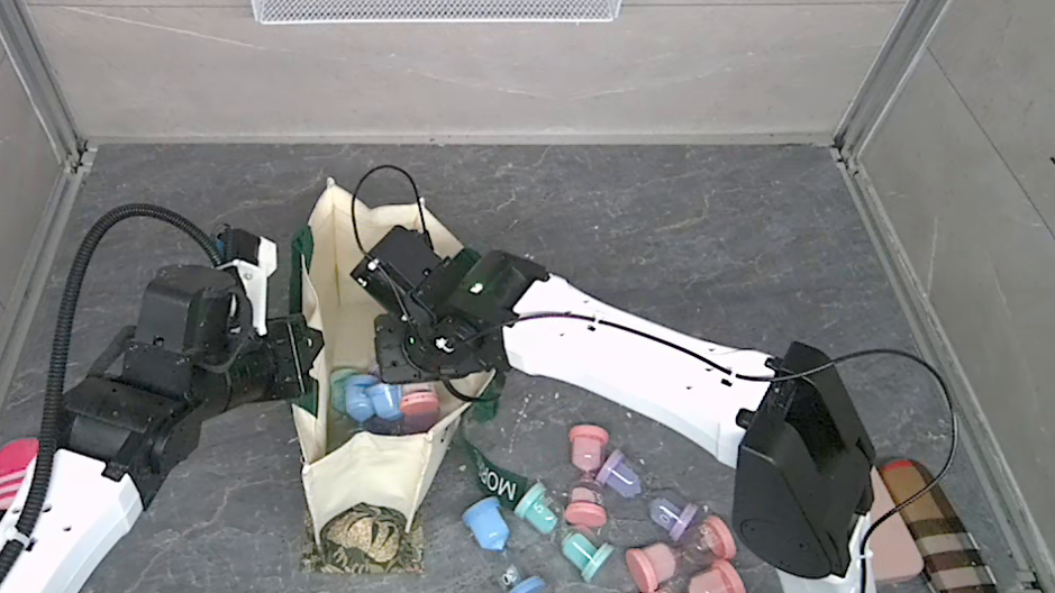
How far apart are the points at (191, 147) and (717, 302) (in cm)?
77.9
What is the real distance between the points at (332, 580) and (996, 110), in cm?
94.4
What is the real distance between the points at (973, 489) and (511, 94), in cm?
74.1
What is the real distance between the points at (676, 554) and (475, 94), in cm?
67.0
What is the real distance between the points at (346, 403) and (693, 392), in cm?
46.8
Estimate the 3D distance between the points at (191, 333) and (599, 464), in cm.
50.6
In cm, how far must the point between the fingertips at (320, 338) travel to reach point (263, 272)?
11.0
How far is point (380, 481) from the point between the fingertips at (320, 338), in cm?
14.3
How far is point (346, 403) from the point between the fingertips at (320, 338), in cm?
15.0
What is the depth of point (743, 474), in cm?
49.7
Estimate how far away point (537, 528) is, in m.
0.859
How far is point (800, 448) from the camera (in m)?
0.491
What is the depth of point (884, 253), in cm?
116.3
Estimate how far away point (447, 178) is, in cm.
119.1
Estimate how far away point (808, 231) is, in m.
1.139
